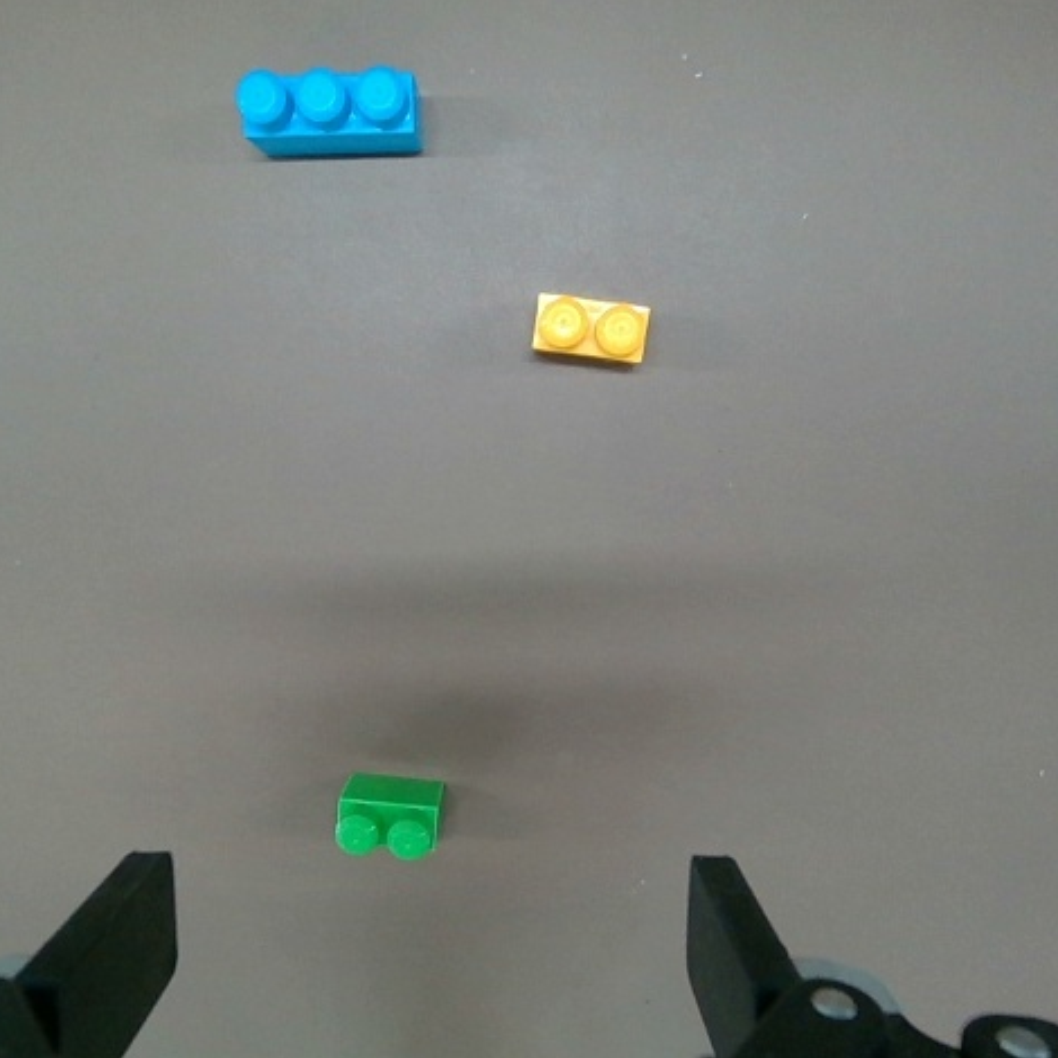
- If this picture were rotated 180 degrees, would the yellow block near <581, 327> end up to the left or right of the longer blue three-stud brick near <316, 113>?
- left
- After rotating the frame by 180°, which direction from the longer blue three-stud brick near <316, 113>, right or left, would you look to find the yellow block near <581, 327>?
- left
